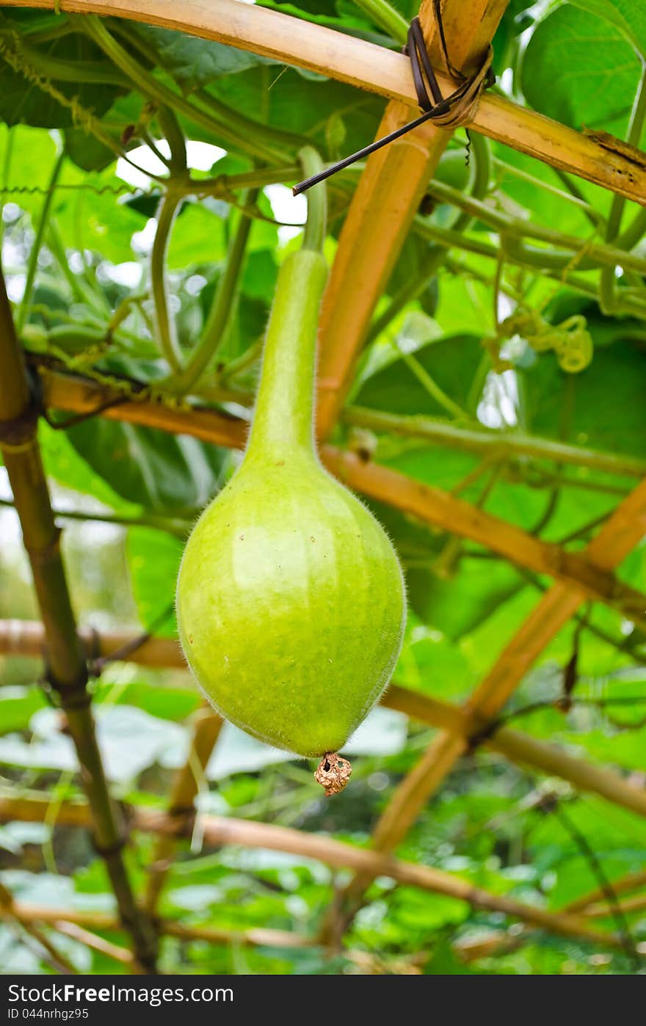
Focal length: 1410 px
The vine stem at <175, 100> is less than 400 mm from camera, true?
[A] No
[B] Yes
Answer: [A]
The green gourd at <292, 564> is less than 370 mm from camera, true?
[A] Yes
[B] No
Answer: [B]
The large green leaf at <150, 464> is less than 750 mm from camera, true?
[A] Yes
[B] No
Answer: [B]
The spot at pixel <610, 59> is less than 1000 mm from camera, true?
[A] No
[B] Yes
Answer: [B]
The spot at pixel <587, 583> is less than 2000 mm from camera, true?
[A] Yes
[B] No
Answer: [A]
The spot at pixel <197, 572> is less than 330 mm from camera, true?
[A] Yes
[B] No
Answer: [B]
